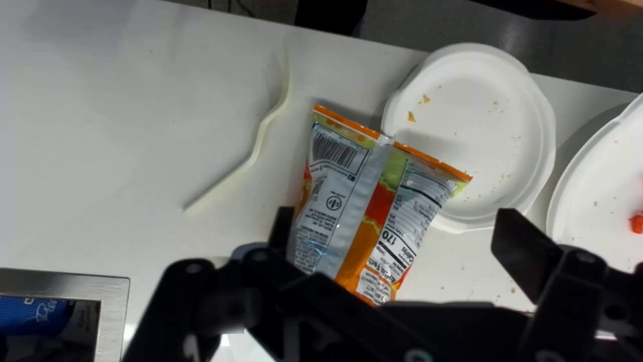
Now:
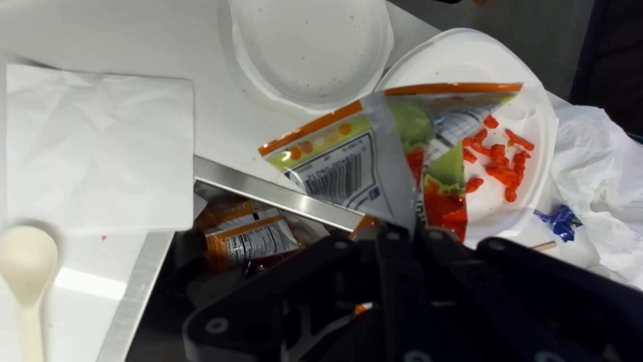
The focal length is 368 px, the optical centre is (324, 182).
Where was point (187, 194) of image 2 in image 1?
hidden
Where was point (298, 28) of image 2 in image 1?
[459, 140]
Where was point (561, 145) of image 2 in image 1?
out of view
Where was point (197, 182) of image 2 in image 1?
hidden
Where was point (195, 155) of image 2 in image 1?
hidden
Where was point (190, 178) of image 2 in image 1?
hidden
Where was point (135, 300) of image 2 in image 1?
out of view
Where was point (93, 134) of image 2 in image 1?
hidden
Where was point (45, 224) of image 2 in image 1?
out of view
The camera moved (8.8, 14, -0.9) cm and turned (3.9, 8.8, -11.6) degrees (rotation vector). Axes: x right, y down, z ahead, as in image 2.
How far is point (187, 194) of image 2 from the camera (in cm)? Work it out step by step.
Match in image 1: hidden, so can't triangulate
Depth by eye: about 29.5 cm
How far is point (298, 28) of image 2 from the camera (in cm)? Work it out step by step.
Match in image 1: (459, 140)
Lens distortion: small
Corrected for the turn = (459, 140) rotated by (-3.9, -8.8, 11.6) degrees = (401, 187)
Disparity in y = 187 - 28 = 159 px
Pixels from centre = 187 - 182 = 5 px
Depth = (focal length * move down - pixels from centre * move ahead) / disparity = (368 * 14 - 5 * (-0.9)) / 159 = (5152 - (-4.5)) / 159 = 5156.5 / 159 = 32.4 cm
